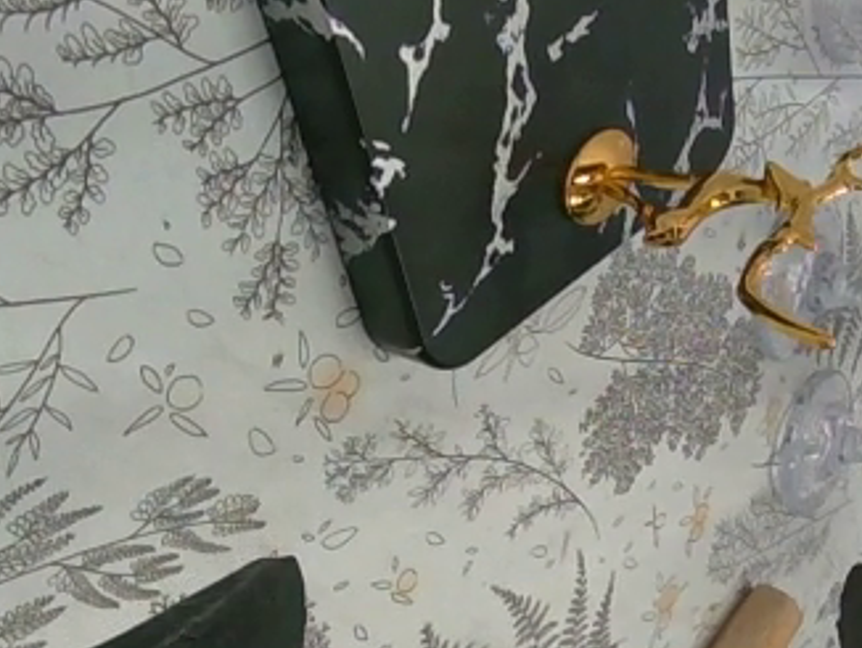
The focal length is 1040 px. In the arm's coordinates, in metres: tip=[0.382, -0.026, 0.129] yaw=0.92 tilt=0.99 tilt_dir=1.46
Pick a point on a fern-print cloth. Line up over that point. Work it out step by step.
Fern-print cloth: pixel (70, 376)
Spot straight below the gripper: (143, 412)
Error right in the image ≈ -0.013 m
Error up in the image ≈ 0.013 m
Image right, in the arm's axes = (cos(yaw), sin(yaw)) = (cos(0.92), sin(0.92)) = (0.606, 0.796)
Image up, in the arm's axes = (-sin(yaw), cos(yaw)) = (-0.796, 0.606)
Move = error right * image right + error up * image up = -0.013 * (0.606, 0.796) + 0.013 * (-0.796, 0.606) = (-0.018, -0.002) m
New position = tip + move = (0.382, -0.026) + (-0.018, -0.002) = (0.364, -0.028) m
Length of the move = sqrt((-0.018)^2 + (-0.002)^2) = 0.018 m
Already lined up (within 0.02 m)? 0.018 < 0.02, so yes
